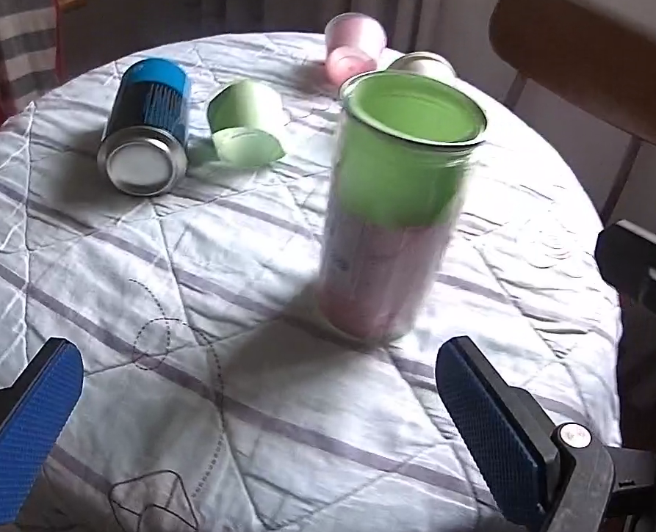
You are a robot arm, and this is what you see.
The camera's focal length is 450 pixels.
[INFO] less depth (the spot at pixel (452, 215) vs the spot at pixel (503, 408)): The spot at pixel (503, 408)
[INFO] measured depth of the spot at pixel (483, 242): 31.6 centimeters
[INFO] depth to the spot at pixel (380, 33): 44.0 centimeters
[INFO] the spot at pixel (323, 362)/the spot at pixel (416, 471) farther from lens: The spot at pixel (323, 362)
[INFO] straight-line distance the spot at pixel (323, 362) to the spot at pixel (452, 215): 10.3 centimeters
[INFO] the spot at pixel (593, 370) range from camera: 25.4 centimeters
